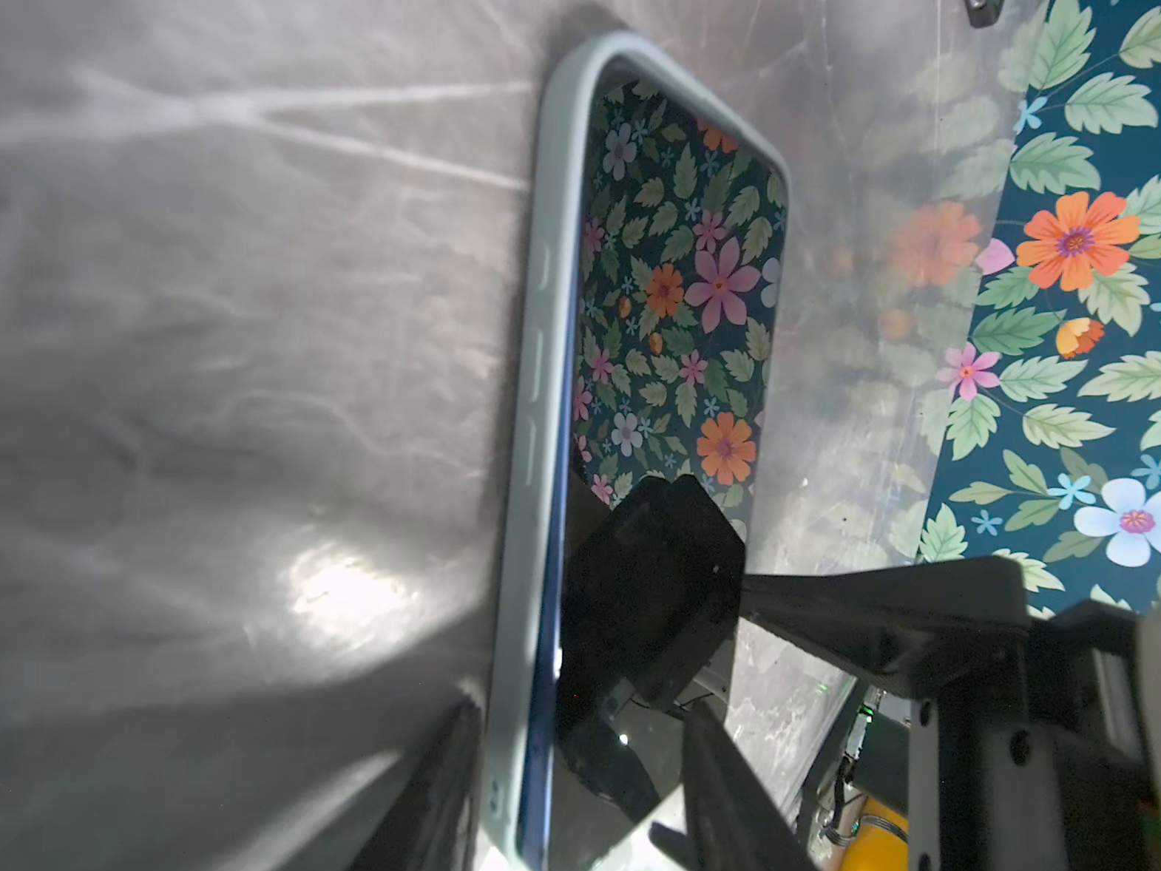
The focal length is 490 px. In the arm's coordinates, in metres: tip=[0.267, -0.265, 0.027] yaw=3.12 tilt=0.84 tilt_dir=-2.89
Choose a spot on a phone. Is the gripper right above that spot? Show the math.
Phone: pixel (661, 182)
Where the gripper would land: (572, 728)
Error right in the image ≈ 0.038 m
Error up in the image ≈ 0.097 m
Image right, in the arm's axes = (cos(yaw), sin(yaw)) = (cos(3.12), sin(3.12)) = (-1.000, 0.022)
Image up, in the arm's axes = (-sin(yaw), cos(yaw)) = (-0.022, -1.000)
Move = error right × image right + error up × image up = 0.038 × (-1.000, 0.022) + 0.097 × (-0.022, -1.000) = (-0.040, -0.096) m
Target = tip + move = (0.267, -0.265) + (-0.040, -0.096) = (0.227, -0.361) m
Distance to move = √((-0.040)² + (-0.096)²) = 0.104 m
Lined up (within 0.02 m)? 0.104 ≥ 0.02, so no
